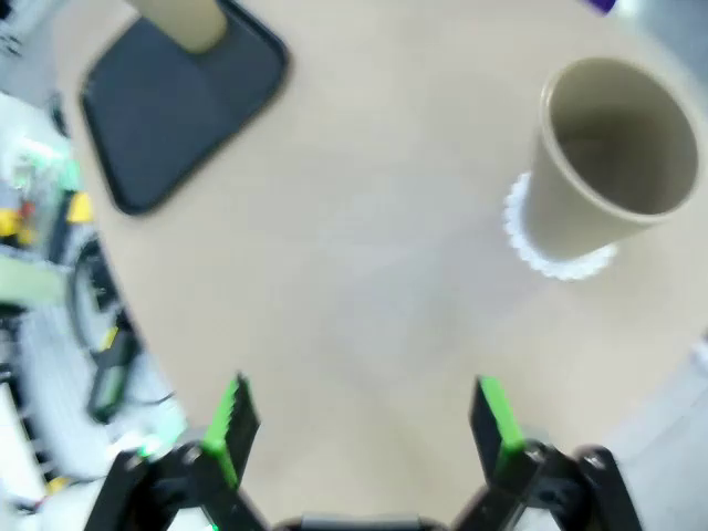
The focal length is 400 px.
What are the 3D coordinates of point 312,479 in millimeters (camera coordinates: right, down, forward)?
(-41, 177, 316)

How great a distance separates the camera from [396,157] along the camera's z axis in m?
0.335

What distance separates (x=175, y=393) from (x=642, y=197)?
1.390 feet

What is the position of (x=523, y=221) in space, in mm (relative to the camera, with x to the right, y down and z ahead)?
(127, -42, 293)

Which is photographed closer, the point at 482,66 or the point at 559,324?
the point at 559,324

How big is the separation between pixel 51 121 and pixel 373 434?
0.890m

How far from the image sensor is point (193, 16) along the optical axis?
0.356m

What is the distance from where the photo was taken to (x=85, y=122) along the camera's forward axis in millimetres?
443

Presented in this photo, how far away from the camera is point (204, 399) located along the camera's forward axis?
0.350 metres

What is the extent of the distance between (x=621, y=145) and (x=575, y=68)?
81mm

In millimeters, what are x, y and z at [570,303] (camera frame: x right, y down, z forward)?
(164, 22, 284)

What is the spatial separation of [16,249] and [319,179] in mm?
766

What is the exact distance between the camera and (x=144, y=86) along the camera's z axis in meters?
0.429

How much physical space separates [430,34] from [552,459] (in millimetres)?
385

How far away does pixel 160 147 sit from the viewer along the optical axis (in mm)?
401

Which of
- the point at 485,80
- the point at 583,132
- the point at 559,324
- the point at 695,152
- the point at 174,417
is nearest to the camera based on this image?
the point at 695,152

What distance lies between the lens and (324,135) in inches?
13.94

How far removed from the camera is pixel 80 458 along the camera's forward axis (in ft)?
1.805

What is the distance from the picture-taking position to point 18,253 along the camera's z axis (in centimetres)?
64.8

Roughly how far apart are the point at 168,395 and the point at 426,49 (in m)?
0.550

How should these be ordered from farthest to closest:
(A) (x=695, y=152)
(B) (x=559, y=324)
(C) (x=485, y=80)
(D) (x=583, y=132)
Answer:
(C) (x=485, y=80) → (B) (x=559, y=324) → (D) (x=583, y=132) → (A) (x=695, y=152)

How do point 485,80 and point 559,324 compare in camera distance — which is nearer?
point 559,324

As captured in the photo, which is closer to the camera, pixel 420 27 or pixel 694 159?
pixel 694 159
